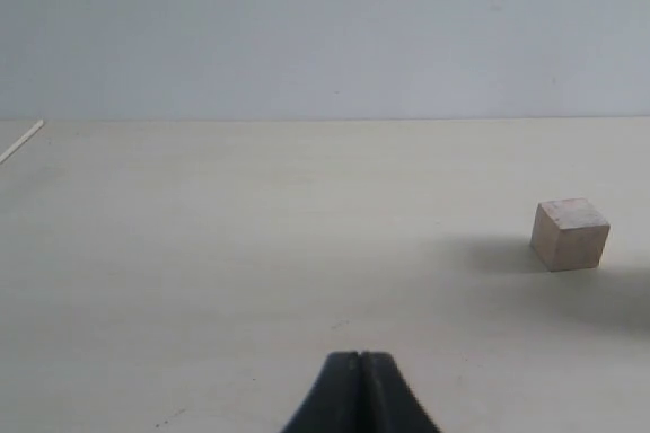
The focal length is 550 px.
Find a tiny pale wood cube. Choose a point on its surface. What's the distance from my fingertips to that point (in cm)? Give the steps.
Where the fingertips would meet: pixel (366, 393), depth ≈ 12.0 cm
Tiny pale wood cube: pixel (570, 231), depth ≈ 40.9 cm
Ahead = object depth − fingertip depth = 40.9 − 12.0 = 28.9 cm
Right of the fingertips ≈ 15.3 cm
Down from the fingertips ≈ -4.2 cm
Straight-line distance = √(ahead² + right² + down²) = √(28.9² + 15.3² + (-4.2)²) = 33.0 cm
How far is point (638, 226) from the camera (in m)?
0.480
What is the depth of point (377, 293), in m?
0.409
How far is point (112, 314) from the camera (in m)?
0.394
